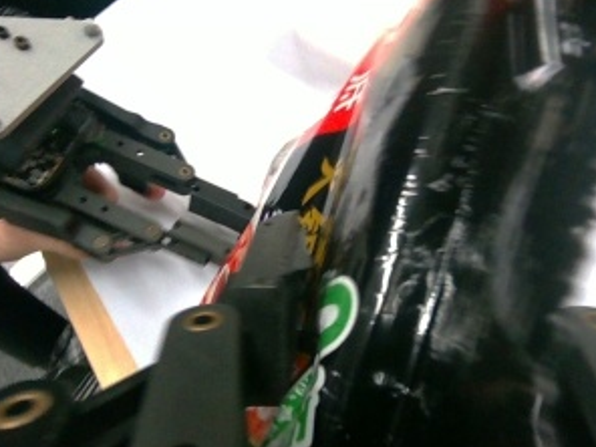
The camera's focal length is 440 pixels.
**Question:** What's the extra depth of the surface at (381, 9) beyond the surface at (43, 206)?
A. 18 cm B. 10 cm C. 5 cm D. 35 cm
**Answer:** B

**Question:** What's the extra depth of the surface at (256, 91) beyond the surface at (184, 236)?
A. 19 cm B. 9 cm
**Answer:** B

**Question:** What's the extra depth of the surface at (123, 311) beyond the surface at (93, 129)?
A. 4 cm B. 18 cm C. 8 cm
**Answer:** A

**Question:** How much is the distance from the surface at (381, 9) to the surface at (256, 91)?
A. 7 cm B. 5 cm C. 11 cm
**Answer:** C

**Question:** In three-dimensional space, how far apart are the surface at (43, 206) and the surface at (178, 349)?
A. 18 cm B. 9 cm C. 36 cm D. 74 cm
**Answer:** A

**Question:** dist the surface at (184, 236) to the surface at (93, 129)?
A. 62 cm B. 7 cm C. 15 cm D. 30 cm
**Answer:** B

